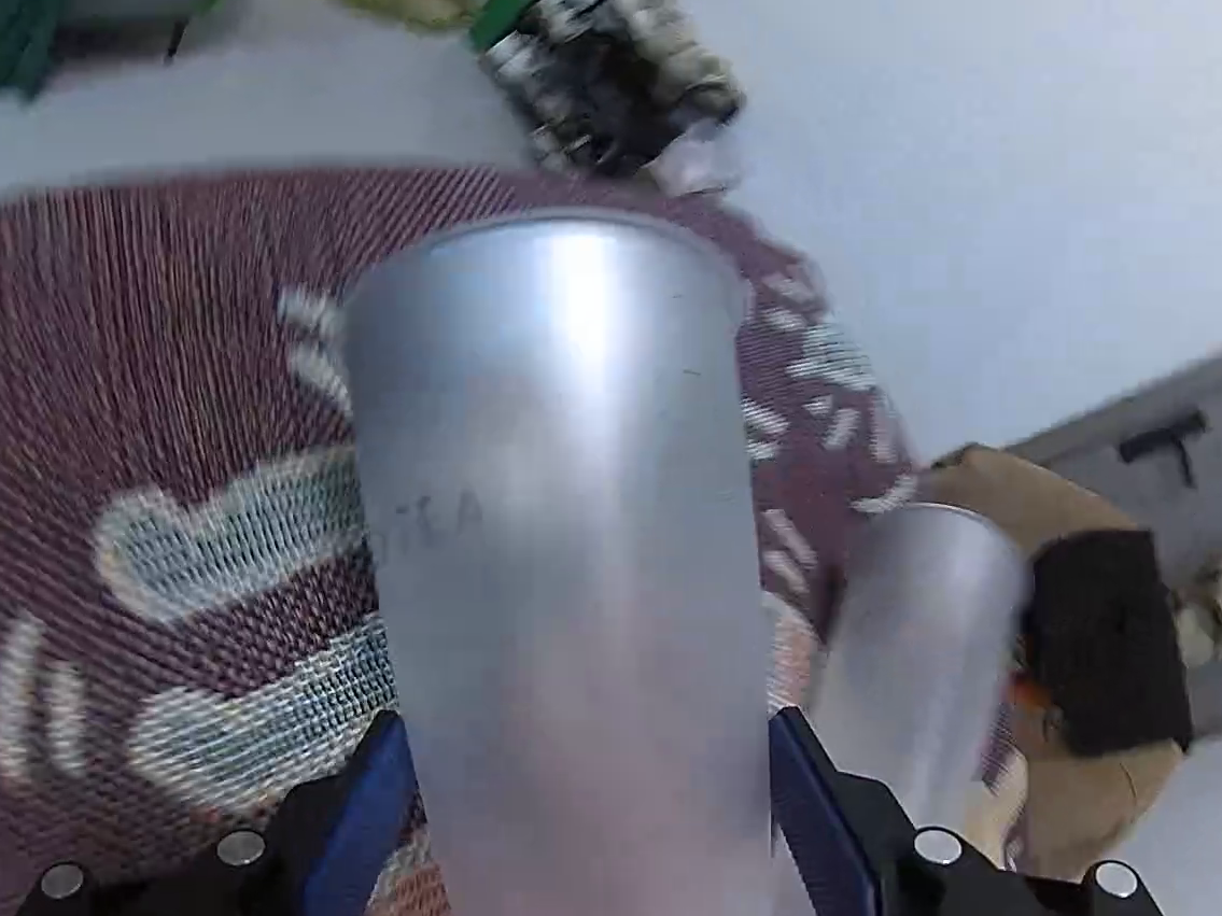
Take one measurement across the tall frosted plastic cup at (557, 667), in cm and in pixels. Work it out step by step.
Real span ~ 6.4 cm
Opposite edges: (395, 680), (771, 650)
Apparent span = sqrt((771 - 395)**2 + (680 - 650)**2) = 377 px
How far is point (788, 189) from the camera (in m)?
1.405
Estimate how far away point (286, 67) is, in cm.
110.0
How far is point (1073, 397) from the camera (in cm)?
114.4
